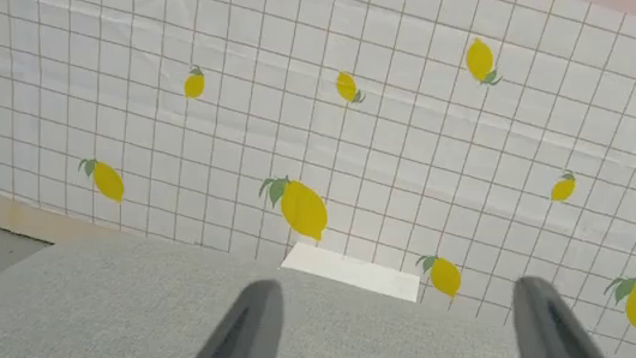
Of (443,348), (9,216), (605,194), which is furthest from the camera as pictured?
(9,216)

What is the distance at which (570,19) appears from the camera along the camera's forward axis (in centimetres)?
80.9

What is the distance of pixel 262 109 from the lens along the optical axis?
94.2cm

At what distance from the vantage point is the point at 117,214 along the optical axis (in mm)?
1052

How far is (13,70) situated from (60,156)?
149 millimetres

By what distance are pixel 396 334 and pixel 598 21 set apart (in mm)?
614

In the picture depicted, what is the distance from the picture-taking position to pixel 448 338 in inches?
15.85

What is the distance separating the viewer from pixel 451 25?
0.846 meters

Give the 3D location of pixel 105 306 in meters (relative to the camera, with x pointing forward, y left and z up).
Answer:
(0.377, 0.134, -0.080)

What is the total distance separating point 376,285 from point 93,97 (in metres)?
0.539

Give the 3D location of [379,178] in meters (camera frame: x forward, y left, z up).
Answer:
(0.932, -0.098, 0.003)

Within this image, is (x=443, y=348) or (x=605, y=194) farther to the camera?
(x=605, y=194)

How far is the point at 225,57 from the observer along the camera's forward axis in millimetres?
929

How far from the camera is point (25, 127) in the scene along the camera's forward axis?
1.038 metres

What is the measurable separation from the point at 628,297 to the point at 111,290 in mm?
810

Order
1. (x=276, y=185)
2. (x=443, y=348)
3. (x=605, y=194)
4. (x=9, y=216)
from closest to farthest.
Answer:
(x=443, y=348)
(x=605, y=194)
(x=276, y=185)
(x=9, y=216)

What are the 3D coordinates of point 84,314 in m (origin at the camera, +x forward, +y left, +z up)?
(0.366, 0.142, -0.082)

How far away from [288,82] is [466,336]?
0.593 m

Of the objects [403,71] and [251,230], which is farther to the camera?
[251,230]

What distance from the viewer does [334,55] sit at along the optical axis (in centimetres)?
89.3

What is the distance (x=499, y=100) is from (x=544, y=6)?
136 millimetres

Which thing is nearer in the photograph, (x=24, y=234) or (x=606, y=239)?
(x=606, y=239)

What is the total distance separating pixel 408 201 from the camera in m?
0.931
